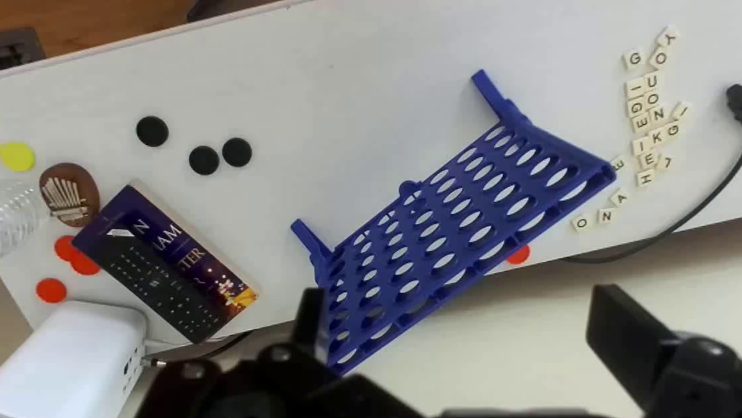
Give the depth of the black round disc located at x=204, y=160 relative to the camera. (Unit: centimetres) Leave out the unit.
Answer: 54.3
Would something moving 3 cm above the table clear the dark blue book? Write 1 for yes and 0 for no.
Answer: 0
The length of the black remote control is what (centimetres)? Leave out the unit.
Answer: 16.2
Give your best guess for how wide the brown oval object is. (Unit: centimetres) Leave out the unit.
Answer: 5.3
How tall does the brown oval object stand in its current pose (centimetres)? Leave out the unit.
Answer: 2.6
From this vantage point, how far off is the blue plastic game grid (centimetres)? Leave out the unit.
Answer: 40.3
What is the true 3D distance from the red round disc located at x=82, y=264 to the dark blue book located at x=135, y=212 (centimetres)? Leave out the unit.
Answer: 11.1
